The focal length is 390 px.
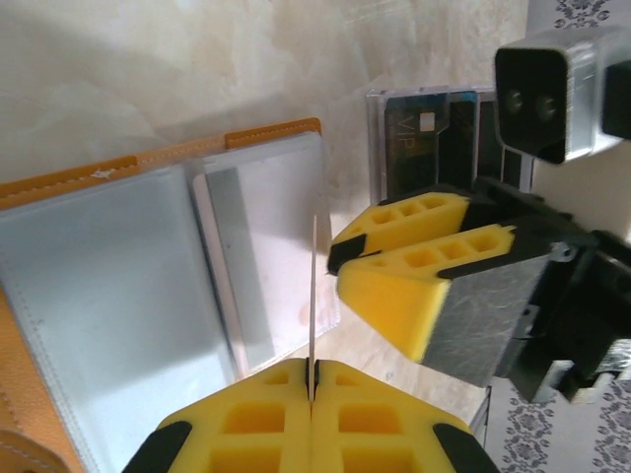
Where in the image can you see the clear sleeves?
(108, 296)

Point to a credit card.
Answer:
[314, 296]

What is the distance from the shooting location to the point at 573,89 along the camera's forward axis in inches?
4.98

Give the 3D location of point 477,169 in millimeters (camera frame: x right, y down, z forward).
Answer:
(115, -48, 263)

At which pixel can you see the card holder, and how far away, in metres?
[69, 177], 0.111 metres

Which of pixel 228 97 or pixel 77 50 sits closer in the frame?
pixel 77 50

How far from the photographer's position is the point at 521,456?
71.6 cm

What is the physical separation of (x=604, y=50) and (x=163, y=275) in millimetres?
158

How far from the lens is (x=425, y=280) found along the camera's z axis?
0.126 m

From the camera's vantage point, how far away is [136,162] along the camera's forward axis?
0.128 m

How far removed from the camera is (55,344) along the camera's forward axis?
10.5cm

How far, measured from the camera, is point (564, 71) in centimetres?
12.7

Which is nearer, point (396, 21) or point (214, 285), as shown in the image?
point (214, 285)

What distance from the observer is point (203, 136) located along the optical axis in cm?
15.0

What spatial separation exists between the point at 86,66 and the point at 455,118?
0.202 metres

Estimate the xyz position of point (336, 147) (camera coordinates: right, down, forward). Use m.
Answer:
(0.016, -0.053, 0.224)

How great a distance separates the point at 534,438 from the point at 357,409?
32.15 inches

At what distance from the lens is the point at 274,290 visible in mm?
167

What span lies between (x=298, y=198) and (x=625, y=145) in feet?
0.398

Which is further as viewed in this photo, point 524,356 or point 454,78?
point 454,78
